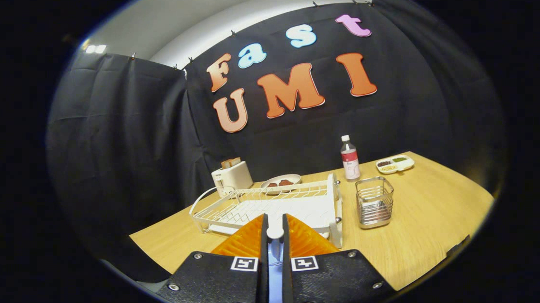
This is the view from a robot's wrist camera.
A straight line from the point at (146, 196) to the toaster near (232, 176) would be 71cm long.
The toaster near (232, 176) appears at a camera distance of 70cm.
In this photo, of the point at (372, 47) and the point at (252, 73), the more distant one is the point at (252, 73).
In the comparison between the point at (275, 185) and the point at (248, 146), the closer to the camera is the point at (275, 185).
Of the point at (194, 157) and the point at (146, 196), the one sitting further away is the point at (194, 157).
